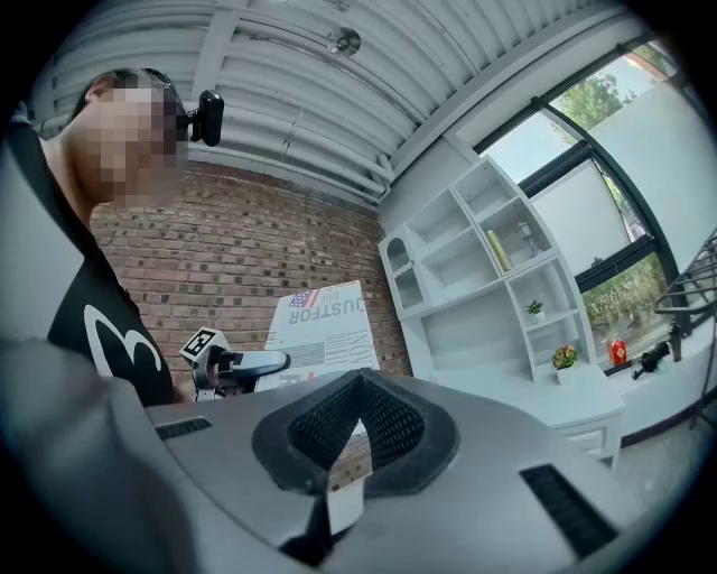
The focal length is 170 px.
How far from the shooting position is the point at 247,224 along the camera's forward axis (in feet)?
2.924

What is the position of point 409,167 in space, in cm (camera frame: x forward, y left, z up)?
(153.2, -51.3, 123.8)

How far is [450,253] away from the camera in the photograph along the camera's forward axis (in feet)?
3.359

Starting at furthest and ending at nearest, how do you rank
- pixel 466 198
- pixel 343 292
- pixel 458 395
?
pixel 466 198 > pixel 343 292 > pixel 458 395

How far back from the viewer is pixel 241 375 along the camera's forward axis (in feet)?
0.611

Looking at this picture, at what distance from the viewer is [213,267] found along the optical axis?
0.697 meters

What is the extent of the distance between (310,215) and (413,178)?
3.565 feet

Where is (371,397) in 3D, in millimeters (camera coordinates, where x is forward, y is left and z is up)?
(88, -6, -65)

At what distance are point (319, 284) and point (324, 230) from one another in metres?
0.464

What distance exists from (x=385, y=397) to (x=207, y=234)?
3.680 feet

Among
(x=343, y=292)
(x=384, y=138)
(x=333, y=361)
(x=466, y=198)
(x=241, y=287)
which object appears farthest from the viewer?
(x=384, y=138)

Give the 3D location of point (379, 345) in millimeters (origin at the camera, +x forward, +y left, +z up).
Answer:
(1110, -127, -408)

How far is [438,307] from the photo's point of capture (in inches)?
38.34

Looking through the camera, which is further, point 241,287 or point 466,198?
point 466,198

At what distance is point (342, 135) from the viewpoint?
4.179 feet

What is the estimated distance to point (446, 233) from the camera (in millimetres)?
1146

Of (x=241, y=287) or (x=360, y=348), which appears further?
(x=241, y=287)

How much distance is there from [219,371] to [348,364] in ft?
0.594

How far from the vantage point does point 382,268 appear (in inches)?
57.79

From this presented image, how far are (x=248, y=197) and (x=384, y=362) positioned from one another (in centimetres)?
146.3

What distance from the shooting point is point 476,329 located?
38.26 inches

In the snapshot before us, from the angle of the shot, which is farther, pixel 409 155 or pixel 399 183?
pixel 399 183

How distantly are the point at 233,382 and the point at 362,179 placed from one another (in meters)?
1.616
